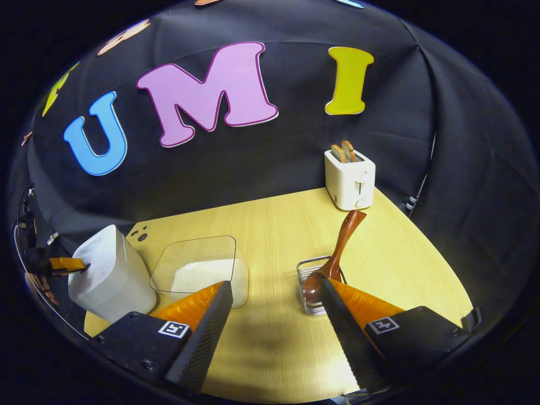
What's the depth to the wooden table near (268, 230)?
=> Approximately 54.7 centimetres.
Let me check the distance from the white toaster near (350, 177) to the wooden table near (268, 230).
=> Approximately 30.6 centimetres.
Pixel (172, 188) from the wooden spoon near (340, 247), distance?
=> Approximately 60.1 centimetres.
